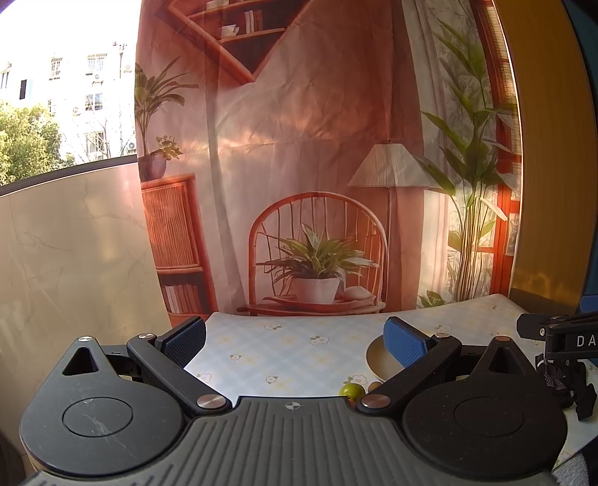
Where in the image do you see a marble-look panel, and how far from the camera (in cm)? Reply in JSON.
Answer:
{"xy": [67, 254], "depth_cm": 74.0}

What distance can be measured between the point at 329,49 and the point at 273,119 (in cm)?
25.7

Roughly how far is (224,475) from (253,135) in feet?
2.497

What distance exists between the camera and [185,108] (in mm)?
679

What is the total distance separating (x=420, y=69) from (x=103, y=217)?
1.132 m

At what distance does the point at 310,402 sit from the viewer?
62 millimetres

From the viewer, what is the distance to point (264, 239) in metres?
0.800

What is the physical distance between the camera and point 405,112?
655 mm

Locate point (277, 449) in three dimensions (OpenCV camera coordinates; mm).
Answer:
(-3, 39, 46)

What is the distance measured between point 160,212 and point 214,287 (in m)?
0.288

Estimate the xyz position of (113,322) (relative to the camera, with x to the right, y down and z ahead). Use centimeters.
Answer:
(-70.0, 27.0, 90.8)

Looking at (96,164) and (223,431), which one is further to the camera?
(96,164)

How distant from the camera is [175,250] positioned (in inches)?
32.34

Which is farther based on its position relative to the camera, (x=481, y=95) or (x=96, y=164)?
(x=96, y=164)

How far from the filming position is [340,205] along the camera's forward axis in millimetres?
752

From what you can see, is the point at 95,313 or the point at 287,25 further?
the point at 95,313

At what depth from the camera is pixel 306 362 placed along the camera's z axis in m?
0.562

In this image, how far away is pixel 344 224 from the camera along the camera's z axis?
30.23 inches
